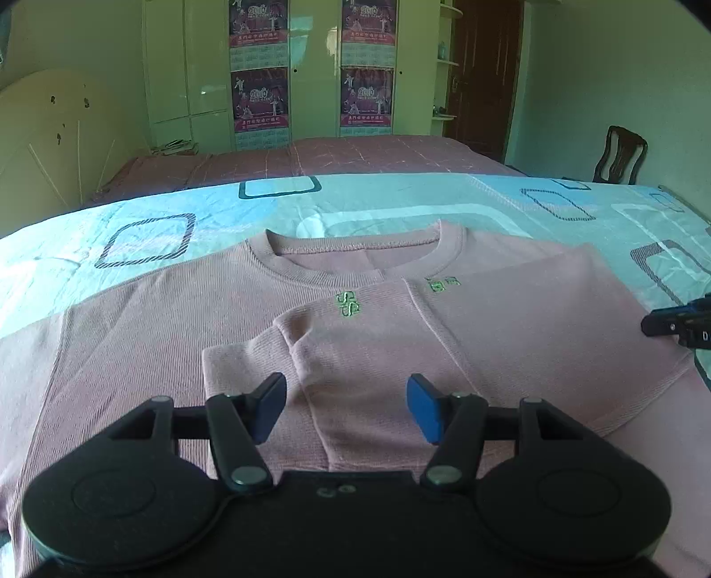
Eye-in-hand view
Input: Say the depth of the pink sweater @ (178, 320). Give it in meters. Answer in JSON.
Output: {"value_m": 0.21}
Input: Which is closer: the spot at pixel (383, 110), the spot at pixel (236, 177)? Answer in JSON.
Output: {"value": "spot at pixel (236, 177)"}
Input: From where the camera sits, does the spot at pixel (460, 299) lie nearer than the spot at pixel (453, 87)? Answer in JSON.
Output: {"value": true}
Input: The spot at pixel (107, 141) is how far from the camera in meters? Answer in JSON.
Output: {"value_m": 1.13}
Input: Estimate the true distance between the spot at pixel (107, 141) and the pink sweater @ (178, 320). Give it in meters. Answer in JSON.
Output: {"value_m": 1.58}
Input: Which one is closer to the lens, the spot at pixel (431, 22) or the spot at pixel (467, 44), in this image? Answer in JSON.
Output: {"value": "spot at pixel (431, 22)"}
